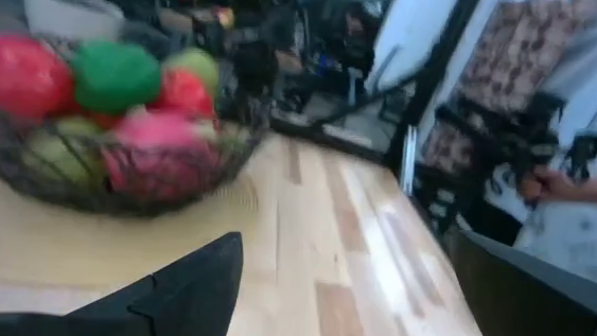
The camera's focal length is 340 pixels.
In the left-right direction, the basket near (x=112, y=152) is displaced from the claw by 18.2 cm to the left.
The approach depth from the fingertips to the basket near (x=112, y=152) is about 18.3 cm.
